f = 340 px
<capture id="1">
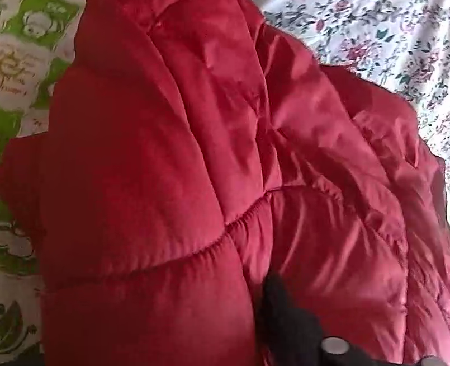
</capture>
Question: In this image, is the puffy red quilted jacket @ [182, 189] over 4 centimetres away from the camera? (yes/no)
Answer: Yes

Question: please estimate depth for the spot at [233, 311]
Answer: 9.0 centimetres

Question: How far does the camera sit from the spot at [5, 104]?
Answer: 15.9 centimetres

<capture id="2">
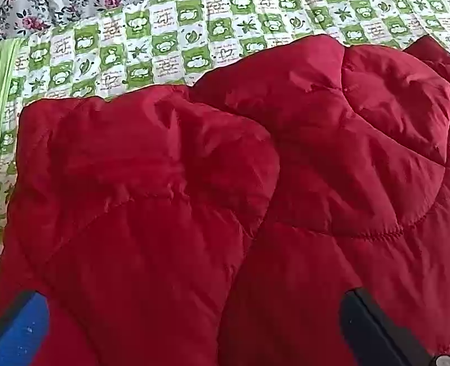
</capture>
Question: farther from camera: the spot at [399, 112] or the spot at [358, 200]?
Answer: The spot at [399, 112]

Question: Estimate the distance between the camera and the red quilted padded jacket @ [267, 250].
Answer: 17.7 centimetres

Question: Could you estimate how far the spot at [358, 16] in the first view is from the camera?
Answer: 30.9 centimetres

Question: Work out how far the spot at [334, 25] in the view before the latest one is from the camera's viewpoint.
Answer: 31.9 centimetres

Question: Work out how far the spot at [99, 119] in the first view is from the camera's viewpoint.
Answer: 9.7 centimetres

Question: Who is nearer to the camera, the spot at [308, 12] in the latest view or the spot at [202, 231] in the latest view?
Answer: The spot at [202, 231] in the latest view

